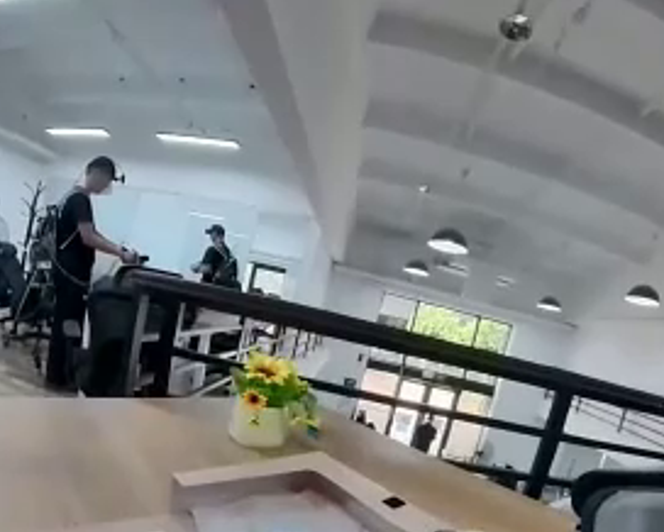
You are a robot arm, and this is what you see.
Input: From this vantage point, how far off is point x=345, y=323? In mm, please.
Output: 1133 millimeters
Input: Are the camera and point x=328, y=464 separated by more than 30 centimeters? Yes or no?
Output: yes
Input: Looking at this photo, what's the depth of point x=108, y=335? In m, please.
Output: 1.443 meters
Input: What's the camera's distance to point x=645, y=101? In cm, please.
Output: 293.7 centimeters
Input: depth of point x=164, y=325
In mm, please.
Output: 1200 millimeters
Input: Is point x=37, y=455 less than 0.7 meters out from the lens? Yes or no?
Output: yes
